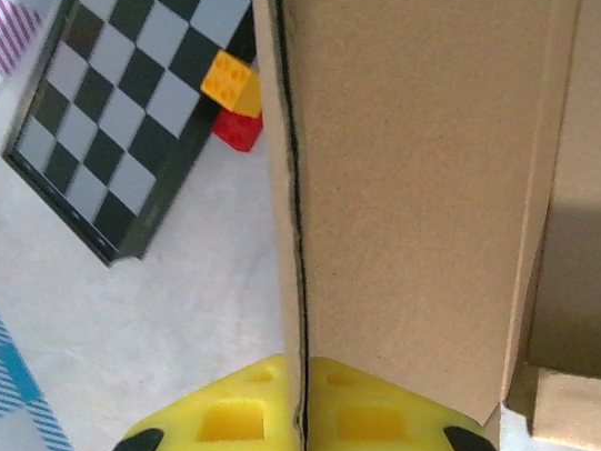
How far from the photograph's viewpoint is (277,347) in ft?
1.24

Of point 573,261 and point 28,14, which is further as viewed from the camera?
point 28,14

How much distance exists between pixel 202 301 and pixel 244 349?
0.06 metres

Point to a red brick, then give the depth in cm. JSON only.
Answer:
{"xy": [237, 131], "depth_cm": 35.1}

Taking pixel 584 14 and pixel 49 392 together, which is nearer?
pixel 584 14

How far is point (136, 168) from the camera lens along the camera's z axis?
0.37m

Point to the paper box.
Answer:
[417,159]

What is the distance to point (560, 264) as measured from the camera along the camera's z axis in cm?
25.8

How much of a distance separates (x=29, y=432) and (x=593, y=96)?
0.66 m

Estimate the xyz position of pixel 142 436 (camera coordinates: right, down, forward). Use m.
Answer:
(-0.022, 0.030, 0.062)

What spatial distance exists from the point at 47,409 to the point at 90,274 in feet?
0.72

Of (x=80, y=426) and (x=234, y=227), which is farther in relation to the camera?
(x=80, y=426)

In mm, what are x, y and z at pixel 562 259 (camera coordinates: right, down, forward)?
(155, 20, 256)

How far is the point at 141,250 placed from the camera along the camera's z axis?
1.374 feet

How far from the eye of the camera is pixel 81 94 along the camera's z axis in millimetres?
387

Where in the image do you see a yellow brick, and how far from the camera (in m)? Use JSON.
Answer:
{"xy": [232, 83], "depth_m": 0.305}

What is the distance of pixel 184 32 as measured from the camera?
1.107 ft

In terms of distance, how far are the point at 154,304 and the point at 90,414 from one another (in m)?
0.17

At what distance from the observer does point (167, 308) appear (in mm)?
424

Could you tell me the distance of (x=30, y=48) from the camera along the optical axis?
47.4 cm
